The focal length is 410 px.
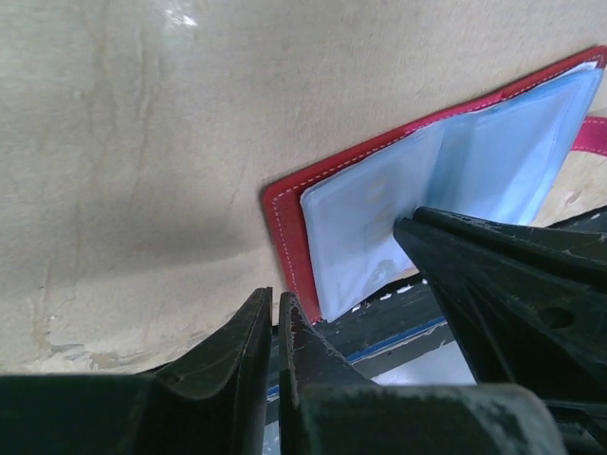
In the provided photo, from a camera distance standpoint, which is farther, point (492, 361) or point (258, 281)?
point (258, 281)

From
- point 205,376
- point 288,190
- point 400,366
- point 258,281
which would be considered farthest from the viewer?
point 400,366

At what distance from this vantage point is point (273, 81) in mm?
115

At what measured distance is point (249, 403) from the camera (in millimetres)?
82

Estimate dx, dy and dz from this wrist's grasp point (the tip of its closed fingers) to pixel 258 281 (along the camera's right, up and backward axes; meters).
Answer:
(-0.009, 0.002, -0.029)

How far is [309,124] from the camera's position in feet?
0.431

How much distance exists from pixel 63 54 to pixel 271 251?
10.1 centimetres

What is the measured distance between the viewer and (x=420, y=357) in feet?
1.120

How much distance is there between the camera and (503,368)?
0.145m

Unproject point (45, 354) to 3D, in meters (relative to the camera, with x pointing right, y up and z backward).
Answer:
(-0.096, -0.047, -0.148)

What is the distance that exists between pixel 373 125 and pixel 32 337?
141mm

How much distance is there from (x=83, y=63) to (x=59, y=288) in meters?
0.076

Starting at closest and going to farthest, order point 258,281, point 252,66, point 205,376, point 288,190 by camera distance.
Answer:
point 205,376
point 252,66
point 288,190
point 258,281

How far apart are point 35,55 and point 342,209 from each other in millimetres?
106

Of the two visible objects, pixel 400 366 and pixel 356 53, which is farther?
pixel 400 366

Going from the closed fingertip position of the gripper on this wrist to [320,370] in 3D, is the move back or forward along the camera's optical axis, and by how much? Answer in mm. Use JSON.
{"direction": "back", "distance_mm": 70}

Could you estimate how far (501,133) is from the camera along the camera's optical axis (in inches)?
6.58

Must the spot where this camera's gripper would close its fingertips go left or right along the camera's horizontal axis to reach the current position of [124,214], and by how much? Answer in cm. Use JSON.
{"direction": "left", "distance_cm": 4.4}

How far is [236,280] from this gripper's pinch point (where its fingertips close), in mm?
29

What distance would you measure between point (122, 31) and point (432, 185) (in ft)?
0.429

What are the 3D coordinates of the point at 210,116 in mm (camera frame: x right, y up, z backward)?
(-26, 31, -113)

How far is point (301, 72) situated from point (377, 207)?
70 millimetres

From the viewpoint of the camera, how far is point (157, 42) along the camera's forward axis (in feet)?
0.310

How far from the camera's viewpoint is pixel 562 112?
175 mm

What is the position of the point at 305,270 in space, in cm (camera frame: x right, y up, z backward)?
(0.1, -1.9, -17.9)

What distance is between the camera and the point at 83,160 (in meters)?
0.105
